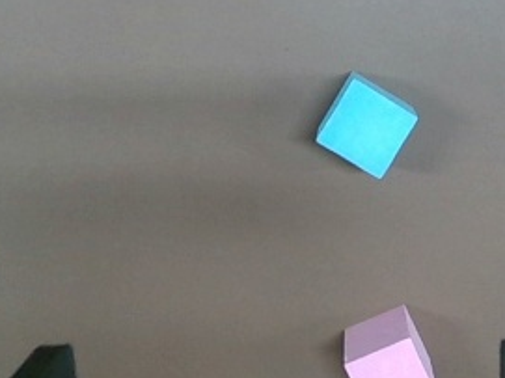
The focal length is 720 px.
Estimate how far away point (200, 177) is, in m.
0.63
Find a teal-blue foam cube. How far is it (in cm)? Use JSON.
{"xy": [368, 123], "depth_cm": 56.7}
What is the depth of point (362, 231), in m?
0.64
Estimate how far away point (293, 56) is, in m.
0.62
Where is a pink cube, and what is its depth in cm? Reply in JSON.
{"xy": [384, 356], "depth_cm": 58.5}
